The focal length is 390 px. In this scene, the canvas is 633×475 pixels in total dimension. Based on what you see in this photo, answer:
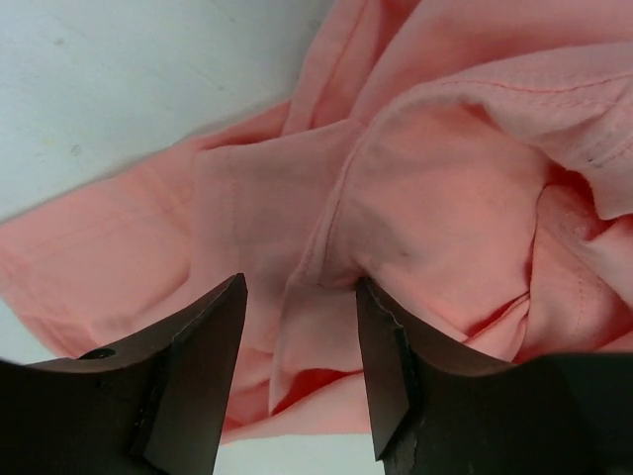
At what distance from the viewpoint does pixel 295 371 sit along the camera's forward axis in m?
0.171

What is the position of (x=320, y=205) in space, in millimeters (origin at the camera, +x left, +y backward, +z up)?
(-1, -133, 13)

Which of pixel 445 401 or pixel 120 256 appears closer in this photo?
pixel 445 401

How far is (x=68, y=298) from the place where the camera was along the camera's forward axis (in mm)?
223

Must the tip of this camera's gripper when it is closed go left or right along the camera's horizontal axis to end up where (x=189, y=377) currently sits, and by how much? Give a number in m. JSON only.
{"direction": "left", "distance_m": 0.021}

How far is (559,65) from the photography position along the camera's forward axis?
0.085 metres

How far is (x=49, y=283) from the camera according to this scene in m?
0.219

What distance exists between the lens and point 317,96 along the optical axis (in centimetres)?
13.4

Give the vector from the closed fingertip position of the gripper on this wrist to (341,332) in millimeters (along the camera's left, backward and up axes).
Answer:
(-16, -8, -20)

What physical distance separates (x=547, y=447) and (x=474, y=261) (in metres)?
0.108

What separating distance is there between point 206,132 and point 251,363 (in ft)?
0.362

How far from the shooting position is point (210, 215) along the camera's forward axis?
164mm

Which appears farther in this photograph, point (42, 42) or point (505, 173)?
point (42, 42)

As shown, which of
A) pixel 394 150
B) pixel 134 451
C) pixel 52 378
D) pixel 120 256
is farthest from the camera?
pixel 120 256

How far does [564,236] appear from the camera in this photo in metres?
0.126

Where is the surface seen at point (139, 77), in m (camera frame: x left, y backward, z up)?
(0.072, -0.156, 0.067)

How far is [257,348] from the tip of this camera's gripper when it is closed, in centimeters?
5.1

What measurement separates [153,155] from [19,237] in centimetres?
9.9

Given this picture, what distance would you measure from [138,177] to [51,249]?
0.247 feet

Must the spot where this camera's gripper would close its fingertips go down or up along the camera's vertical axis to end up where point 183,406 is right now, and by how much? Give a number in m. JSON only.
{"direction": "down", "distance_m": 0.017}

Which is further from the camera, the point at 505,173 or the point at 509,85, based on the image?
the point at 505,173

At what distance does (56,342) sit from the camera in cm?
24.1

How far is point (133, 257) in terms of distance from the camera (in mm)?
200

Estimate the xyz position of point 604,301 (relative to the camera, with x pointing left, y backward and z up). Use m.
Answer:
(-0.102, -0.136, -0.020)

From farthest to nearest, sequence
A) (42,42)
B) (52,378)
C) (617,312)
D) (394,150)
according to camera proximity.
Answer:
(42,42) > (617,312) > (394,150) > (52,378)

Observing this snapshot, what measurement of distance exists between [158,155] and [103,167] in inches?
1.21
